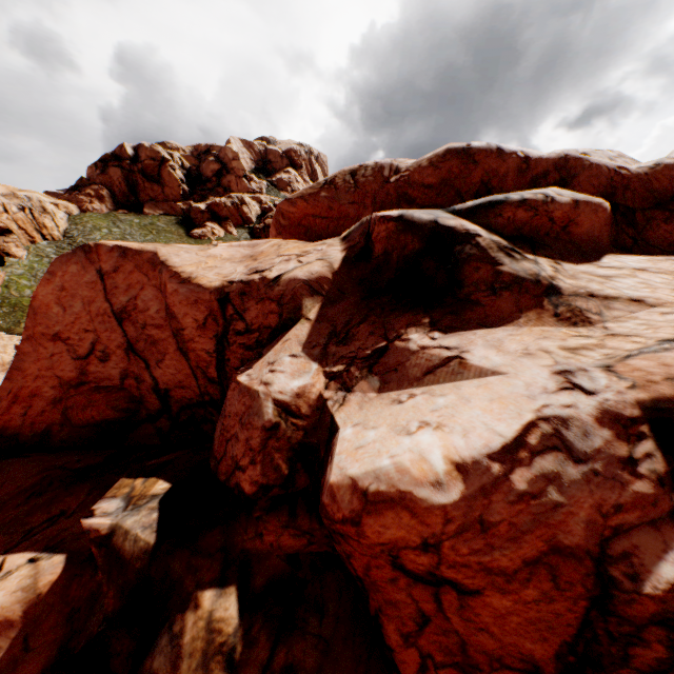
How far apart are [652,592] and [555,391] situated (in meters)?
3.89

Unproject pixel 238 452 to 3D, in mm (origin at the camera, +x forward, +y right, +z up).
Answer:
(11031, -3223, -3775)

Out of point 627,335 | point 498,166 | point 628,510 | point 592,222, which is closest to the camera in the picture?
point 628,510

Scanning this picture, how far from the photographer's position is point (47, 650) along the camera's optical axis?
1008 centimetres

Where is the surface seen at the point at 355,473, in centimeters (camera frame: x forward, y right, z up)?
(759, 41, -307)

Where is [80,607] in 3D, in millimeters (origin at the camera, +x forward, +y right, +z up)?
(10680, -8127, -8560)

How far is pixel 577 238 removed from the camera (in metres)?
15.5

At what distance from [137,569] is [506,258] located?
52.2ft

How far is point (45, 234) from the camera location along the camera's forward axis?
4384 centimetres

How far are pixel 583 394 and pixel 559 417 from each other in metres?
1.10

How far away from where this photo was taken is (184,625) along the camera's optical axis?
8438 mm

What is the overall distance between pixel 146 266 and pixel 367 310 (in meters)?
12.7

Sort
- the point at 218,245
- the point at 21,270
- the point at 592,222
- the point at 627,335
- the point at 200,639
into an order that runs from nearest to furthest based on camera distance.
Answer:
1. the point at 200,639
2. the point at 627,335
3. the point at 592,222
4. the point at 218,245
5. the point at 21,270

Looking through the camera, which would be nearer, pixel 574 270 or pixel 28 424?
pixel 574 270

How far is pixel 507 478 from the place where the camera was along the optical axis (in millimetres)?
6445

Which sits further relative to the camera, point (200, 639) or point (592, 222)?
point (592, 222)

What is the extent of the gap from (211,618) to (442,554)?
6277 millimetres

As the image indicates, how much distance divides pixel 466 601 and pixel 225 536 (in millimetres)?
6850

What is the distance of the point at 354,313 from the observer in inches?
574

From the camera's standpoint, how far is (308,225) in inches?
943

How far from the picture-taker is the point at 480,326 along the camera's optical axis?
11883 mm

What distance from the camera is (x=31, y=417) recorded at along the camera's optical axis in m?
18.8

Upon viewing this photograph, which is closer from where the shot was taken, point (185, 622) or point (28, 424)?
point (185, 622)
